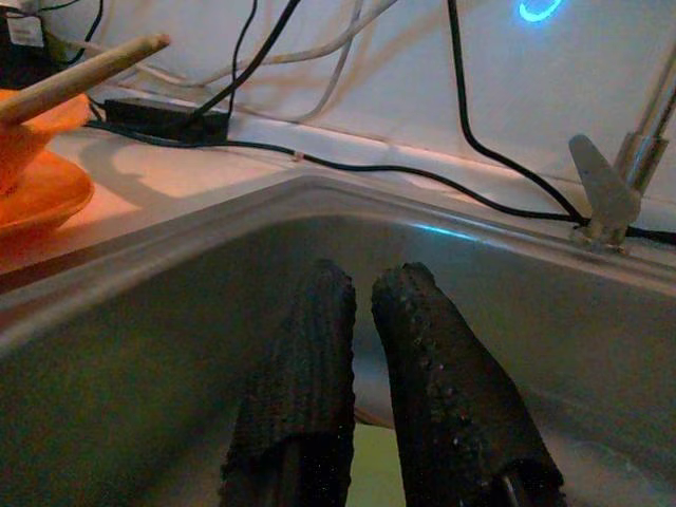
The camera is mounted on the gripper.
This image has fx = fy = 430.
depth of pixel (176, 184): 33 centimeters.
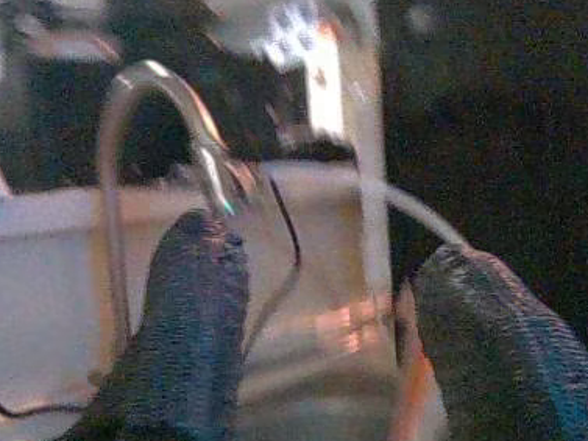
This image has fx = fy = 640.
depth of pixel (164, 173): 68 centimeters.
